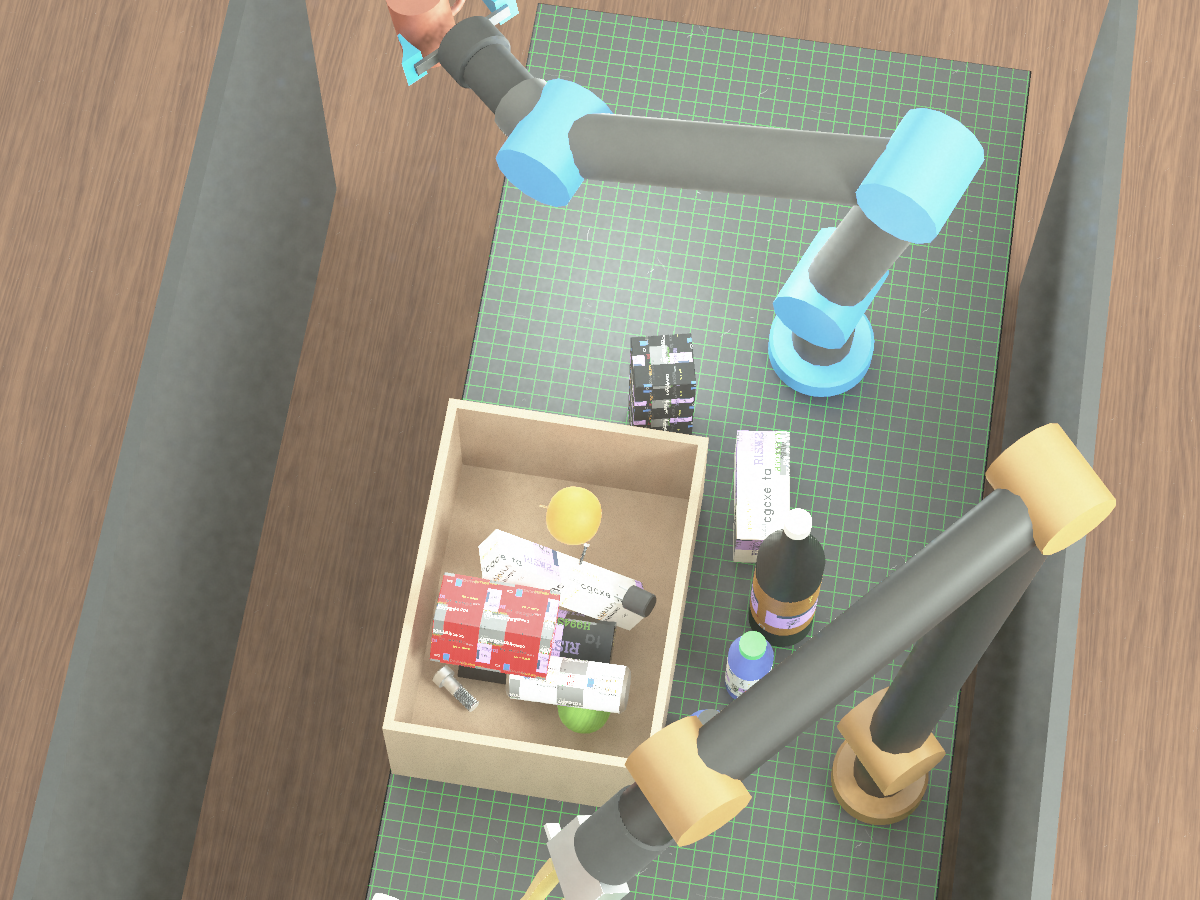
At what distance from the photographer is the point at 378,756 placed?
3.95 m

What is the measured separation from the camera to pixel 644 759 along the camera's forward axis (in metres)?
2.67

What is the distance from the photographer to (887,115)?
3.65 metres

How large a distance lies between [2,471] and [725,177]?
1458mm

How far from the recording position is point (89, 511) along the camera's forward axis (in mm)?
4093

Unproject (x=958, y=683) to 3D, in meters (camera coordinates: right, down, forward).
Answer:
(0.368, 0.240, 2.966)

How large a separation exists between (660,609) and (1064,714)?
1.815ft

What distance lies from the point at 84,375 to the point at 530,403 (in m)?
0.95

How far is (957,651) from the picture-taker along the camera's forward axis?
2.89 metres

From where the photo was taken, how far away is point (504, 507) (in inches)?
135.12

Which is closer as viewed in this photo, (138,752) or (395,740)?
(395,740)

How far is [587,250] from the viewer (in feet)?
11.71

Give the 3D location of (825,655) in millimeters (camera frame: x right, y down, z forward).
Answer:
(207, 188, 2647)

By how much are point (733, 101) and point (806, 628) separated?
2.365 feet

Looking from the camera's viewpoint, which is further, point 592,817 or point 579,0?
point 579,0

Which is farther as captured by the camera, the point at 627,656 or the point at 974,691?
the point at 974,691

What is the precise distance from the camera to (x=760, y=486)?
3.37 metres
